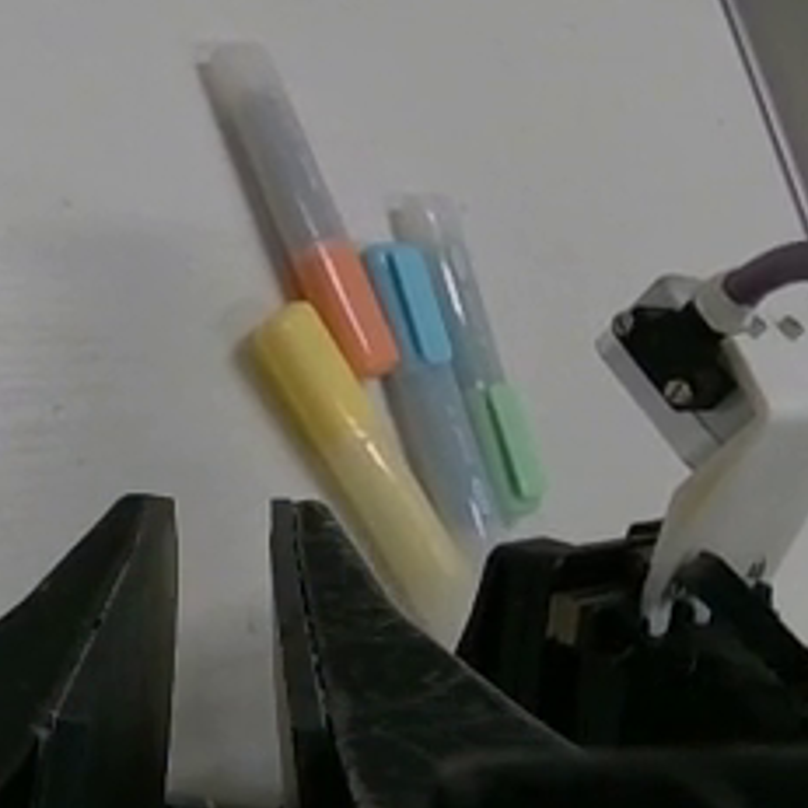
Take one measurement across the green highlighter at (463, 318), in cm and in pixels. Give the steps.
Real span ≈ 11.7 cm
Edge pixels: (415, 196), (538, 505)
Span in the image = √((538 − 415)² + (505 − 196)²) = 333 px
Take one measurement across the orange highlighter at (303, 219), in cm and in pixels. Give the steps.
Real span ≈ 11.8 cm
Edge pixels: (229, 46), (370, 377)
Span in the image = √((370 − 229)² + (377 − 46)²) = 360 px
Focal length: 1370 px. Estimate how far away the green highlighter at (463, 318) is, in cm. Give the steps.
Depth = focal length × real span / span in the image = 1370 × 11.7 / 333 = 48.1 cm
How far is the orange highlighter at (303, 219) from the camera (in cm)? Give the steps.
Depth = focal length × real span / span in the image = 1370 × 11.8 / 360 = 44.9 cm
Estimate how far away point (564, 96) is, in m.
0.596
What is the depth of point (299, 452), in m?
0.418
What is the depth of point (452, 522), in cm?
44.4
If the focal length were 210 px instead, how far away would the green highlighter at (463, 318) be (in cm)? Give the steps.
Depth = focal length × real span / span in the image = 210 × 11.7 / 333 = 7.4 cm
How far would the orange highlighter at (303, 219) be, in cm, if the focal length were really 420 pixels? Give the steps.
Depth = focal length × real span / span in the image = 420 × 11.8 / 360 = 13.8 cm
